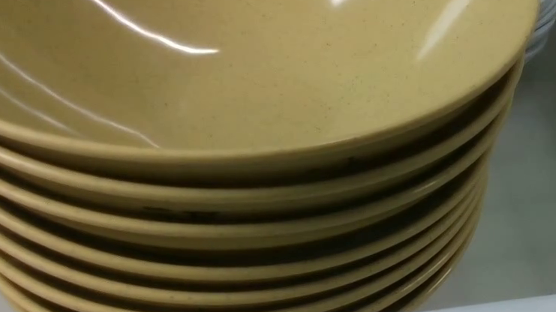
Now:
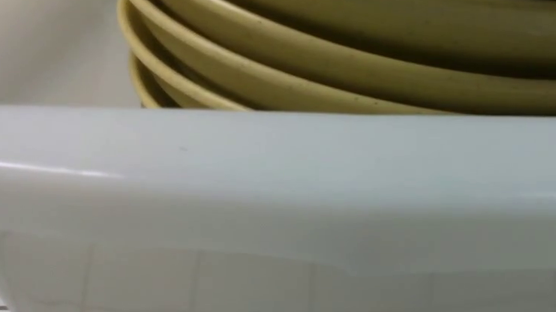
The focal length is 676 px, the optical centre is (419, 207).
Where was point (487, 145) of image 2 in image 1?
out of view
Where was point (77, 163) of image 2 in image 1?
out of view
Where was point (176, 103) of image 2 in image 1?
[25, 285]
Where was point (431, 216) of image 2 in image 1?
out of view
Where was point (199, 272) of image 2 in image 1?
out of view
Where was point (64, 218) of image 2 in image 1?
out of view
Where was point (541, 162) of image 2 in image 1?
out of view
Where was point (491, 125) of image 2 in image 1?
out of view
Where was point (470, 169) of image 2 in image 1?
out of view
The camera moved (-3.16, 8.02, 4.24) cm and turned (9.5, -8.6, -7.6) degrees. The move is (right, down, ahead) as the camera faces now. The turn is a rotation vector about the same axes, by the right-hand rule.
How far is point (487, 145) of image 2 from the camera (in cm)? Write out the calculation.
Same point in image 1: out of view, so can't triangulate
Depth ≈ 13.3 cm
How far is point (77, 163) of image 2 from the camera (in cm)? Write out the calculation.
Same point in image 1: out of view, so can't triangulate
Depth ≈ 12.6 cm
